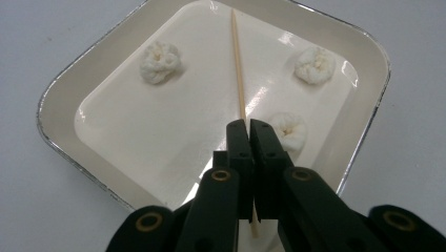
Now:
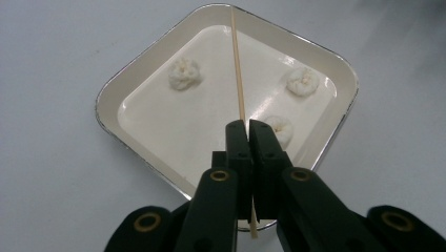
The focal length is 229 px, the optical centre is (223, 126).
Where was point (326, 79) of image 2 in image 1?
[344, 61]
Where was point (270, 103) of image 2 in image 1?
[275, 96]
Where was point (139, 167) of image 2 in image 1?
[104, 191]
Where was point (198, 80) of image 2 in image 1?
[179, 70]
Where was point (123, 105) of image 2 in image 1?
[81, 108]
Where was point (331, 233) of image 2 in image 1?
on the gripper
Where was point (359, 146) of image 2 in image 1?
[393, 147]
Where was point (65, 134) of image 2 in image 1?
[4, 151]
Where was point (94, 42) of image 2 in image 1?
[45, 28]
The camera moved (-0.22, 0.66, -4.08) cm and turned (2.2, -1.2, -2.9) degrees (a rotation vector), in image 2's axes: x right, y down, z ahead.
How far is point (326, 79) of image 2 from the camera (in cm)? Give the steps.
Match in image 1: (344, 61)
Lens distortion: small
Corrected for the turn = (344, 61) rotated by (-2.2, 1.2, 2.9) degrees = (352, 76)
Disparity in x = 352 - 326 = 26 px
Pixels from centre = 352 - 223 = 129 px
Depth = (focal length * move right - pixels from centre * move ahead) / disparity = (229 * (-0.22) - 129 * (-4.08)) / 26 = (-50.38 - (-526.32)) / 26 = 475.94 / 26 = 18.3 cm
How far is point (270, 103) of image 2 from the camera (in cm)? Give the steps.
Match in image 1: (275, 96)
Lens distortion: small
Corrected for the turn = (275, 96) rotated by (-2.2, 1.2, 2.9) degrees = (281, 108)
Disparity in x = 281 - 270 = 11 px
Pixels from centre = 281 - 223 = 58 px
Depth = (focal length * move right - pixels from centre * move ahead) / disparity = (229 * (-0.22) - 58 * (-4.08)) / 11 = (-50.38 - (-236.64)) / 11 = 186.26 / 11 = 16.9 cm
